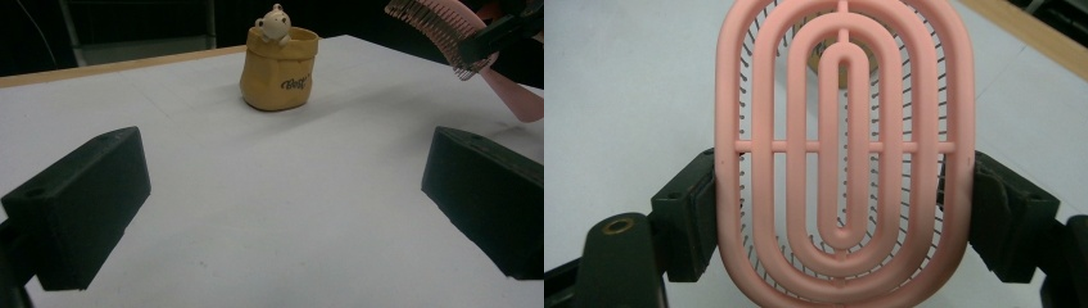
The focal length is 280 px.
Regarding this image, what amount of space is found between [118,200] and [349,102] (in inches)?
12.88

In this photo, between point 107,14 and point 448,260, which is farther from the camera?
point 107,14

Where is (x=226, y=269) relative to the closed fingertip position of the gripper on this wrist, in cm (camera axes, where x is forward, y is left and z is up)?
(4.8, 3.1, -6.9)

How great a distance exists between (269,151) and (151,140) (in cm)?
10.7

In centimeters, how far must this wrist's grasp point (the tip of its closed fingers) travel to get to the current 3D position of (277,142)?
15.8

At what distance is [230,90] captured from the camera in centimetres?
35.7

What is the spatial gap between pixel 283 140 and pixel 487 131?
24.8 centimetres

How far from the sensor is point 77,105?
291 millimetres

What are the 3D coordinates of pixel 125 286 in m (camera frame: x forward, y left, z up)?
(0.143, 0.076, -0.068)

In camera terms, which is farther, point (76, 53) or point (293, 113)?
point (76, 53)

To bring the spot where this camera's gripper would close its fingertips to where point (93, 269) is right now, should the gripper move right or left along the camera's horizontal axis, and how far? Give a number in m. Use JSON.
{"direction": "left", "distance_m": 0.047}

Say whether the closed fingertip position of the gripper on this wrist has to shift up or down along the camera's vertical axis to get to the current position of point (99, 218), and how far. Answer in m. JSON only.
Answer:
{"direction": "down", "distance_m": 0.020}

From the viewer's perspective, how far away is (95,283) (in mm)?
143

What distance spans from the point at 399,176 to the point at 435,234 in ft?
0.202

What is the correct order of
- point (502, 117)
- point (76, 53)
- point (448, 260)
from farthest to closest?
point (76, 53) → point (502, 117) → point (448, 260)

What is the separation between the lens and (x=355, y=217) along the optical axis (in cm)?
19.7

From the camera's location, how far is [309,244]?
174mm

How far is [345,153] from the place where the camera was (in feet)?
0.860

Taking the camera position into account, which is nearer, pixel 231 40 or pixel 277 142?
pixel 277 142

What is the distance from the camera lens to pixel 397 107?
0.359 meters

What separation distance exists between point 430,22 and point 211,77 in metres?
0.267

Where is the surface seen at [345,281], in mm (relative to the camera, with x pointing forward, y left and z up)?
(156, -41, -72)

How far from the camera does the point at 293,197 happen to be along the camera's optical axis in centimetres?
20.8

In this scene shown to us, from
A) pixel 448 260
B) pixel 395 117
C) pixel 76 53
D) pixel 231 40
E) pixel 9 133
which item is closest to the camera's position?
pixel 448 260

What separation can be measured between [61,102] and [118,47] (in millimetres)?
1474

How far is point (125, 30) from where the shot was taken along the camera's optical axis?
1500 millimetres

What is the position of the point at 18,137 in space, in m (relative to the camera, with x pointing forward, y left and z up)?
(0.237, 0.218, 0.014)
